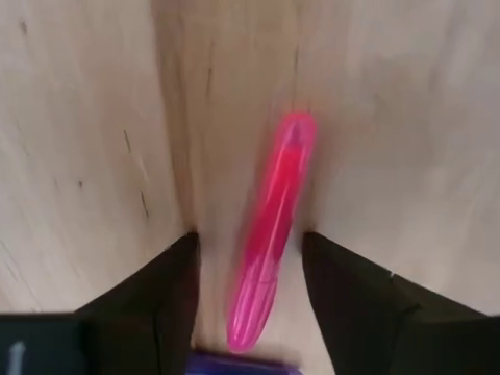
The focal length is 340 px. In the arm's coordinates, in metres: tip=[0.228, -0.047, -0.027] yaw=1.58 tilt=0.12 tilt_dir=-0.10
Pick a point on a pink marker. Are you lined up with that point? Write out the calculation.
Pink marker: at (272, 223)
Where the gripper would land: (254, 249)
Offset right in the image ≈ 0.004 m
Offset up in the image ≈ 0.016 m
Image right, in the arm's axes = (cos(yaw), sin(yaw)) = (cos(1.58), sin(1.58)) = (-0.009, 1.000)
Image up, in the arm's axes = (-sin(yaw), cos(yaw)) = (-1.000, -0.009)
Move = offset right · image right + offset up · image up = 0.004 · (-0.009, 1.000) + 0.016 · (-1.000, -0.009) = (-0.016, 0.004) m
New position = tip + move = (0.228, -0.047) + (-0.016, 0.004) = (0.212, -0.043) m
Length of the move = √((-0.016)² + 0.004²) = 0.016 m
Lined up (within 0.02 m)? 0.016 < 0.02, so yes
